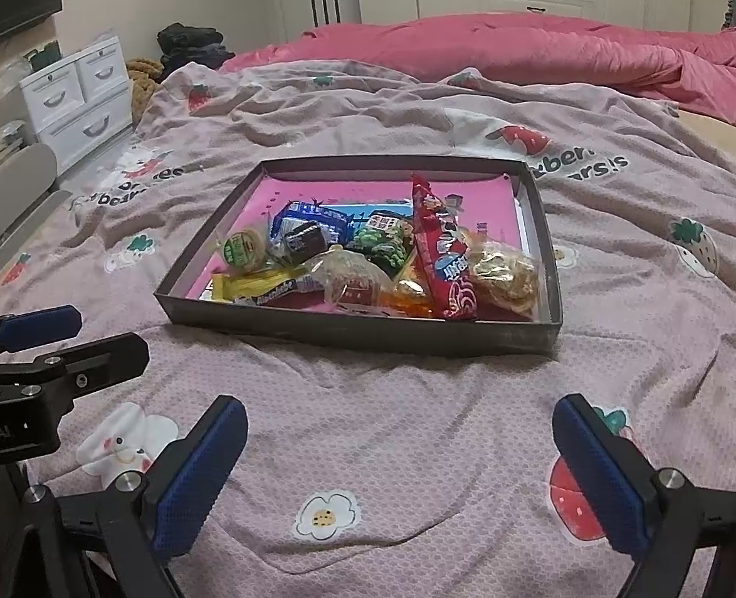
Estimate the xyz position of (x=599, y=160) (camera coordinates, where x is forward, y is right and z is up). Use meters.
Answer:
(0.349, 0.253, 0.154)

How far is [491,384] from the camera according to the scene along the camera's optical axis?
8.87 inches

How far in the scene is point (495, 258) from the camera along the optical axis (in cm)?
24.4

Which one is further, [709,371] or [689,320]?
[689,320]

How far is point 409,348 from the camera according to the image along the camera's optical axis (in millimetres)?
251

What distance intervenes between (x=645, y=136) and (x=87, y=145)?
1710 millimetres

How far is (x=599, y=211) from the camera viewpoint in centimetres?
31.8

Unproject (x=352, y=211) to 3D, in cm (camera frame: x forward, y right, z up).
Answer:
(37.6, -1.7, 8.7)

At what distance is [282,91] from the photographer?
2.065 ft

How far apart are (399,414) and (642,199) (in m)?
0.323

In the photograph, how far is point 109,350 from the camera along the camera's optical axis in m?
0.128

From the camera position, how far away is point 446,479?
0.614ft

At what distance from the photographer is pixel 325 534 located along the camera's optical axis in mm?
172

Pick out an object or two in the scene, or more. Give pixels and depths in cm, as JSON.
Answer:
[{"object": "golden wrapped cake", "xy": [503, 270], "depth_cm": 23.9}, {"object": "long red packet", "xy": [444, 251], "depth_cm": 24.1}, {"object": "yellow bar", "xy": [262, 289], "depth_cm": 28.1}]

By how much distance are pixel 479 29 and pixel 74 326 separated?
38.65 inches

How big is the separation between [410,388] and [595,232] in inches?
8.95

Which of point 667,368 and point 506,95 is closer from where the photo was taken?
point 667,368

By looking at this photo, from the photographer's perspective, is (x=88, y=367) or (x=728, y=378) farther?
(x=728, y=378)
